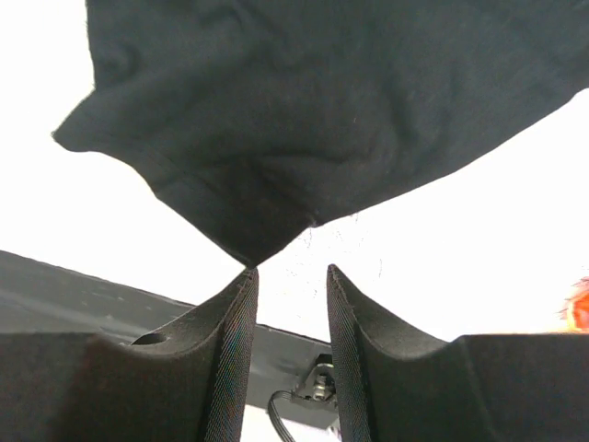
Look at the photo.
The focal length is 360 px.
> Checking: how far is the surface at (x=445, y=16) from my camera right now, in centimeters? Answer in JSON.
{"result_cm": 14.5}
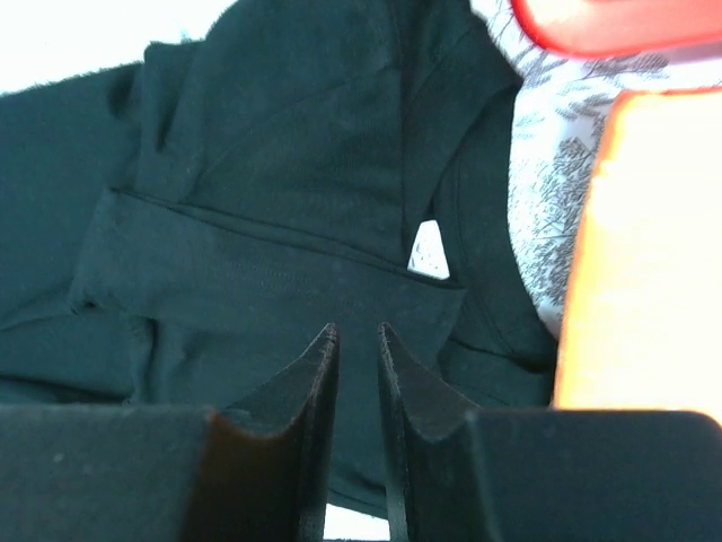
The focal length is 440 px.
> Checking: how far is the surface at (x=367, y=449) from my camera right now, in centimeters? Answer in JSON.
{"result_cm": 27.1}
